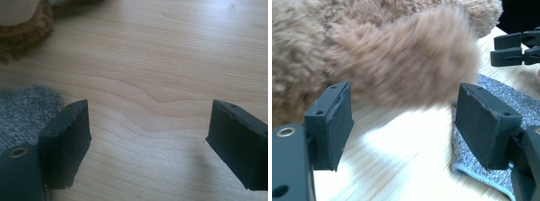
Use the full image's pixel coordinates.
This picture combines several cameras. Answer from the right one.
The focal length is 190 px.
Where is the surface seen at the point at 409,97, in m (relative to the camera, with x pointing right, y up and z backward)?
(0.002, 0.002, -0.143)

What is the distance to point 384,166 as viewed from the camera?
0.557 feet

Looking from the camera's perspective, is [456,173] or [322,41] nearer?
[322,41]

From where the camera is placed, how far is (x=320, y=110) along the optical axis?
0.246 feet

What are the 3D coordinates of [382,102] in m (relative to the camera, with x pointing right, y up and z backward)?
(-0.018, -0.001, -0.143)

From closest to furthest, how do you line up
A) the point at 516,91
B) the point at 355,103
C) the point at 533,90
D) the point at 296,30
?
the point at 296,30 < the point at 355,103 < the point at 516,91 < the point at 533,90

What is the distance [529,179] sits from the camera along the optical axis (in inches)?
2.75

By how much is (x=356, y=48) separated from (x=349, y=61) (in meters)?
0.010

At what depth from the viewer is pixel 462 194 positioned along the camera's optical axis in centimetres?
17.8

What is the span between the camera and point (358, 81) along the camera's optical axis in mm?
135

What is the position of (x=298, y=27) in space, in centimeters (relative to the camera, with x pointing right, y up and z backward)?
(-6.9, 4.6, -11.5)

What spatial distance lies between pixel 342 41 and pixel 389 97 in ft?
0.168

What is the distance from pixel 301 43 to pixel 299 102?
0.040m

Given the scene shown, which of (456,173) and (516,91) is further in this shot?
(516,91)

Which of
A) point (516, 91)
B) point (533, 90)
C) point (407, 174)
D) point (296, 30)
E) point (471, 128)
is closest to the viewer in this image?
point (471, 128)

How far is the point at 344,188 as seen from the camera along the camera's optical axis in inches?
5.82

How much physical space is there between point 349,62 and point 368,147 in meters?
0.084

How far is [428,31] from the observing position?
0.119 m

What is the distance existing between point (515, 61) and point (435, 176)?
0.701 feet

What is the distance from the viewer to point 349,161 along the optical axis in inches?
6.35

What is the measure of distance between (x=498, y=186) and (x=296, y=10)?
218mm

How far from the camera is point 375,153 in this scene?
0.175m

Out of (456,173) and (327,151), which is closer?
(327,151)
